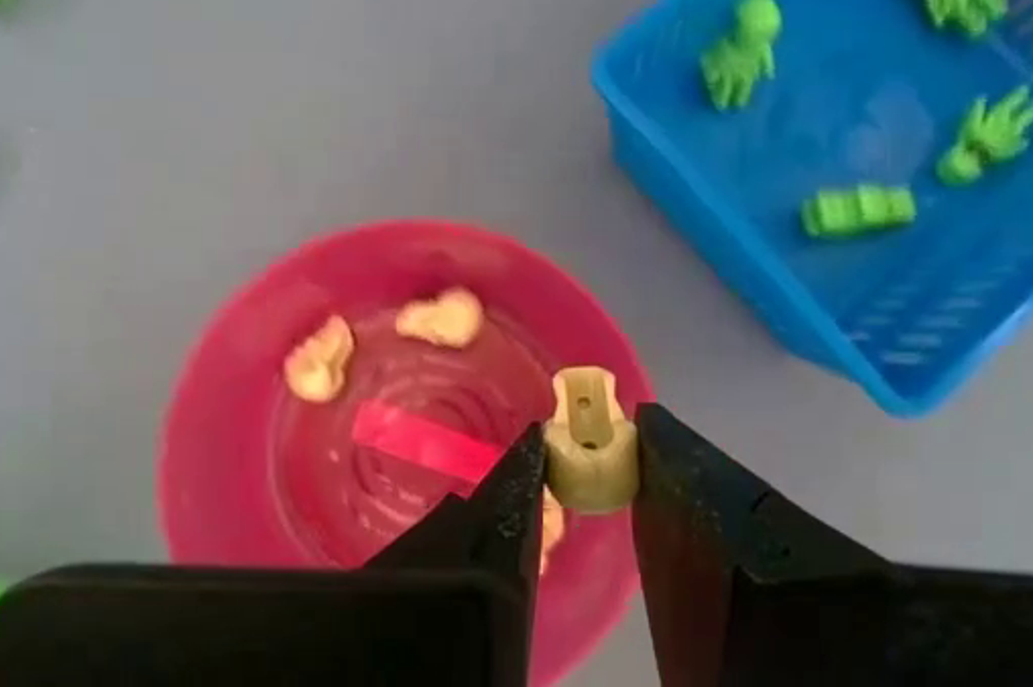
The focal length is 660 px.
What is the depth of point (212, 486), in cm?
16.6
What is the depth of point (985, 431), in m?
0.21
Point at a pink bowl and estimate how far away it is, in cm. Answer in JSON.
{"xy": [283, 496], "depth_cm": 19.0}
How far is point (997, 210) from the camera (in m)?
0.19
